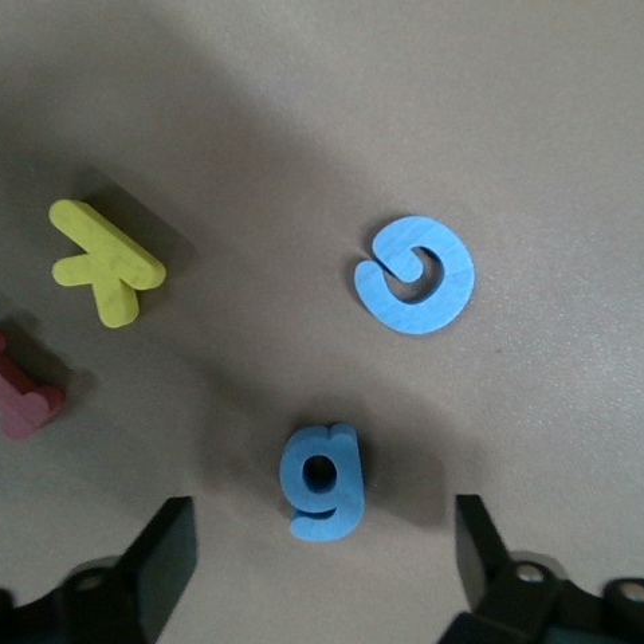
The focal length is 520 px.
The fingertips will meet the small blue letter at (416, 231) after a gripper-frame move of 3 cm right, 9 cm up and 1 cm back.
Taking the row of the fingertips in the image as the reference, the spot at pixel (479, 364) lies above it.
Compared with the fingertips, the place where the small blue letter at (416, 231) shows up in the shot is higher.
